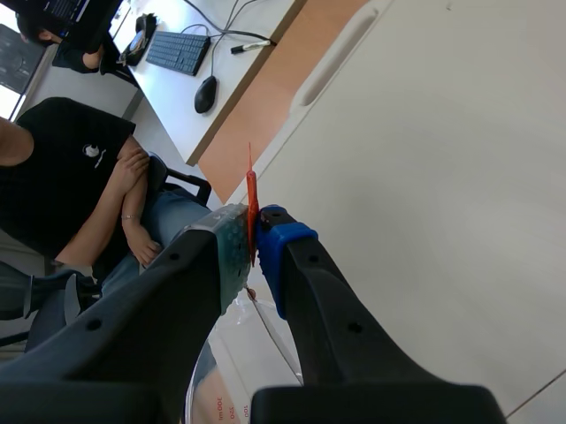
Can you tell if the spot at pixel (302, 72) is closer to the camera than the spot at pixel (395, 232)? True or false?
false
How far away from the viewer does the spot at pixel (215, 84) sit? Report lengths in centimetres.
85.8cm
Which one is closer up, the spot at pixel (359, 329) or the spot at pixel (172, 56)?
the spot at pixel (359, 329)
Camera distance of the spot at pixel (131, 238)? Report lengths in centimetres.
107.5cm
